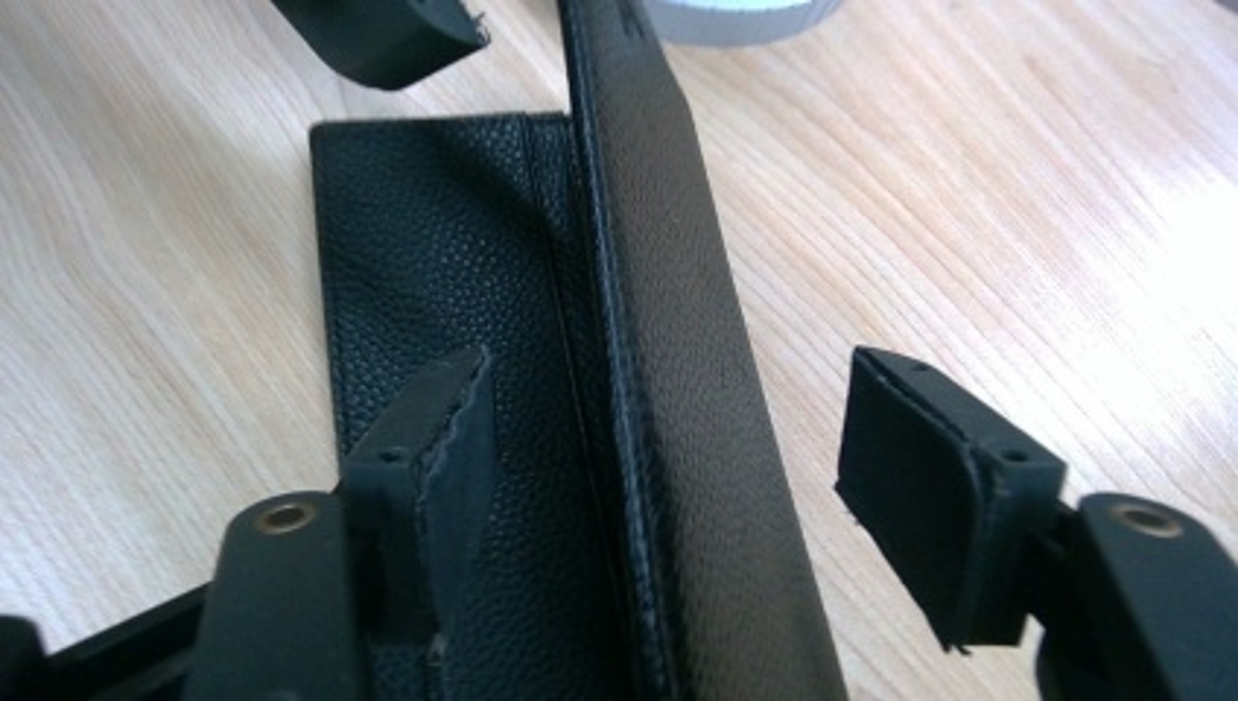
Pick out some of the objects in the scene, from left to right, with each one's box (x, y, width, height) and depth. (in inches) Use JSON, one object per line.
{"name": "black plastic part", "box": [184, 494, 184, 207], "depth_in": 2.5}
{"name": "black plastic part", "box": [838, 348, 228, 300], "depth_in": 3.4}
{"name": "black plastic part", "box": [1069, 494, 169, 207], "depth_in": 2.5}

